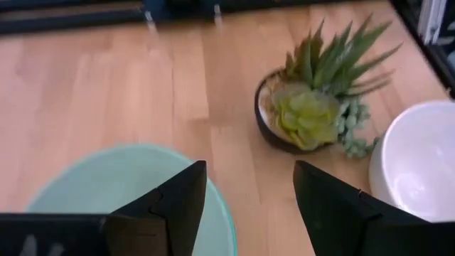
How far in front of the tool tip does the bowl at (413, 157) sit along the approach axis, ignoring sideways offset?

It's 0.136 metres.

Left or right of the gripper: the bowl at (413, 157)?

Right, that's it.

